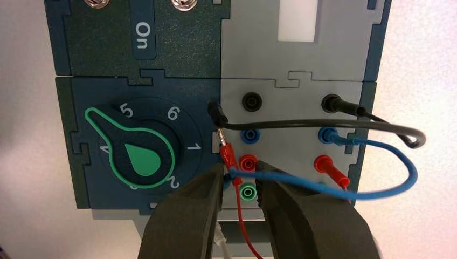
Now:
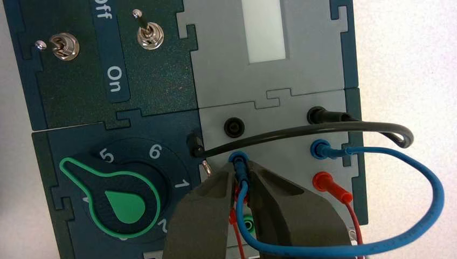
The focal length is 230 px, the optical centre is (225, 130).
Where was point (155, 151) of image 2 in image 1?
[173, 113]
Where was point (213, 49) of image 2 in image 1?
[244, 21]
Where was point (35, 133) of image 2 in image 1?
[58, 78]
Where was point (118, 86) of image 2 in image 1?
[145, 43]
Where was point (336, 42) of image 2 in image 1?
[366, 33]
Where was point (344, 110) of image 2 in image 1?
[358, 101]
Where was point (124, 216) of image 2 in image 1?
[140, 169]
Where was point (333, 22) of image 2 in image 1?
[368, 12]
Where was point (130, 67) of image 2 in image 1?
[160, 26]
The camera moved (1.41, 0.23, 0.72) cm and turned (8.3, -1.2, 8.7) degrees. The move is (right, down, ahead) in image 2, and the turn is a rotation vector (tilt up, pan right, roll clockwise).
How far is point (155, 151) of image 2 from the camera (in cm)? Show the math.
In image 1: (173, 113)
Lens distortion: small
Without the rotation = (173, 113) rotated by (-8.3, 1.2, -8.7) degrees = (178, 154)
Parallax in x = 178 - 155 = 23 px
Pixels from centre = 178 - 225 = -47 px
Depth = (focal length · move right - pixels from centre · move ahead) / parallax = (230 · 1.41 - (-47) · 0.72) / 23 = (324.3 - (-33.84)) / 23 = 358.14 / 23 = 15.6 cm
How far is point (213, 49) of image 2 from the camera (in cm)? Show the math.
In image 1: (244, 21)
Lens distortion: small
Without the rotation = (244, 21) rotated by (-8.3, 1.2, -8.7) degrees = (234, 57)
Parallax in x = 234 - 213 = 21 px
Pixels from centre = 234 - 225 = 9 px
Depth = (focal length · move right - pixels from centre · move ahead) / parallax = (230 · 1.41 - 9 · 0.72) / 21 = (324.3 - 6.48) / 21 = 317.82 / 21 = 15.1 cm
